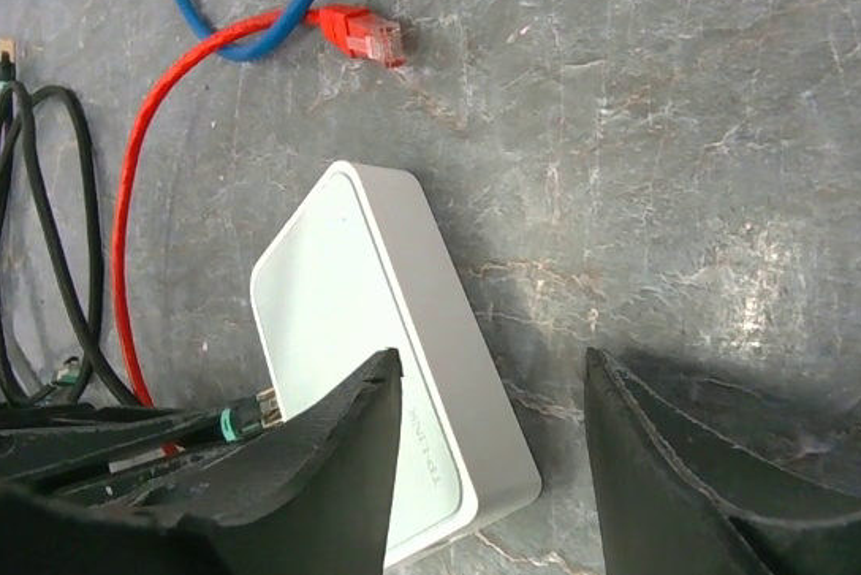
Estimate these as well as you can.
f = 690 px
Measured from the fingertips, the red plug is 4 inches away.
